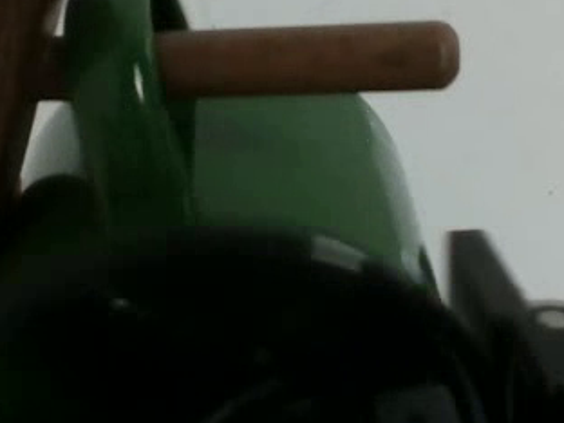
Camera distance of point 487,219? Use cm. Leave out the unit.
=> 37.3
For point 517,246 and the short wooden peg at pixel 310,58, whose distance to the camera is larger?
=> point 517,246
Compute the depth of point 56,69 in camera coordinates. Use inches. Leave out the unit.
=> 6.4
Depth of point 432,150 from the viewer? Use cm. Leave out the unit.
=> 38.4
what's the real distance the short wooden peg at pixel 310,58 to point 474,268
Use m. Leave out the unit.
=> 0.046
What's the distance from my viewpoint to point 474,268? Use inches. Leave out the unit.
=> 6.9
